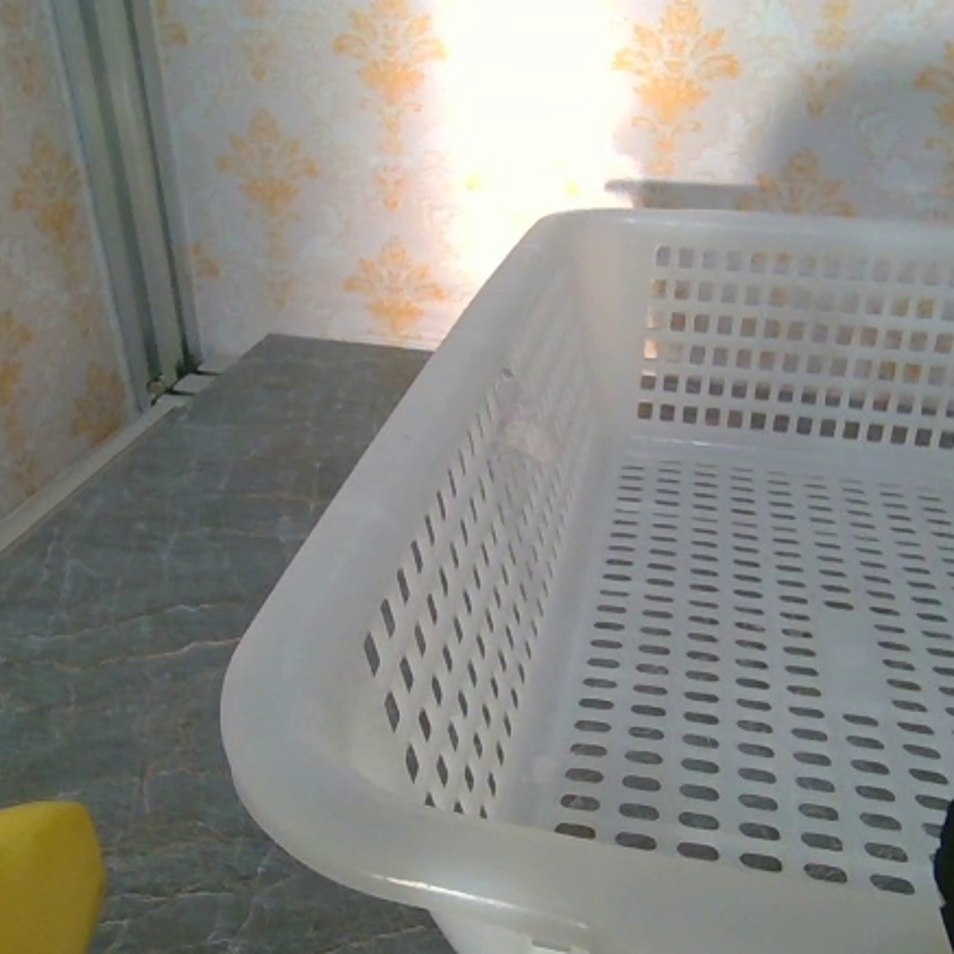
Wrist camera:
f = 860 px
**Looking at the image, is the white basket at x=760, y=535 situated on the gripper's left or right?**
right

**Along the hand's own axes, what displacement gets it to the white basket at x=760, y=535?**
99 mm to the right / 80 mm down / 238 mm forward

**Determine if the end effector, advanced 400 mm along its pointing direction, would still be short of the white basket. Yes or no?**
no

